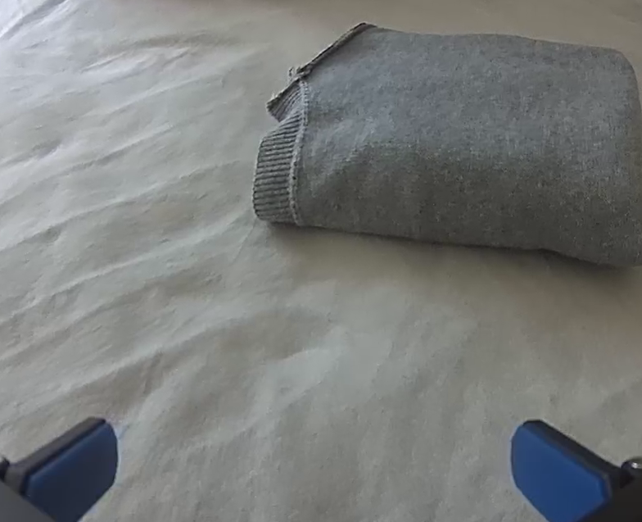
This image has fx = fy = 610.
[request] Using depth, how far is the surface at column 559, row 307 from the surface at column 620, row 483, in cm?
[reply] approx 17.9 cm
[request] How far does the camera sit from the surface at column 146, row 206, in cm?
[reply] Somewhere near 35.1 cm.
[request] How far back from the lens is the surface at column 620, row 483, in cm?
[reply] Approximately 9.3 cm.
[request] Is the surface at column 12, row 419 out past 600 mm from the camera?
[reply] no
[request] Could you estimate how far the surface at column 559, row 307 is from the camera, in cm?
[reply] About 26.3 cm.
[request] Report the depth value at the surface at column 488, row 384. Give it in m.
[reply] 0.242 m.
